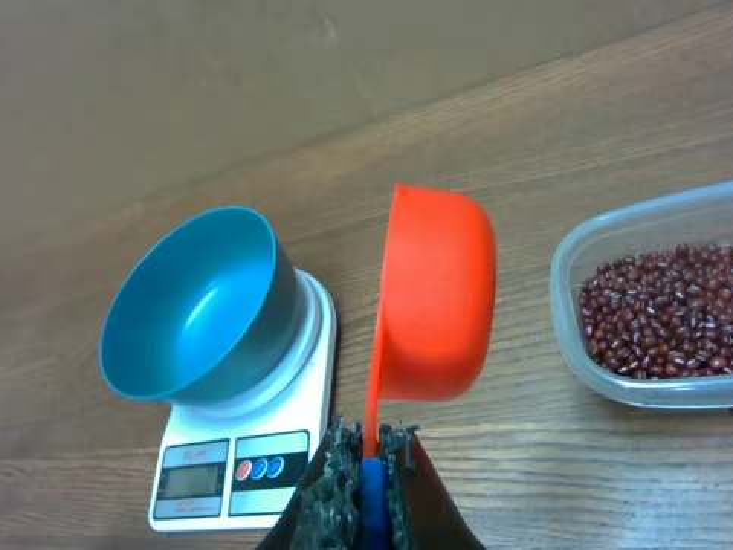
1. What's the z-distance of pixel <260, 194> from the camera, in millimeters? Return JSON.
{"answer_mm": 605}
2. What's the as-the-crow-flies distance from pixel <397, 176> to pixel <710, 48>, in millimeters? Return JSON.
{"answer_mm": 304}
3. what depth is pixel <258, 103> at
[millimeters] Return JSON.
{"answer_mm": 587}
4. From where this photo was taken, how far away is pixel <351, 208>, in millimeters? Return JSON.
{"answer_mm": 515}
5. Of pixel <397, 176> and pixel <193, 373>, is the latter farther from the camera? Return JSON.
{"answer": false}
6. For this image, determine the depth of pixel <710, 48>. [millimeters] Return JSON.
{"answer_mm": 423}
7. Tell me the distance between pixel <260, 194> and pixel <341, 452>. [millimeters] Return JSON.
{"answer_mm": 555}
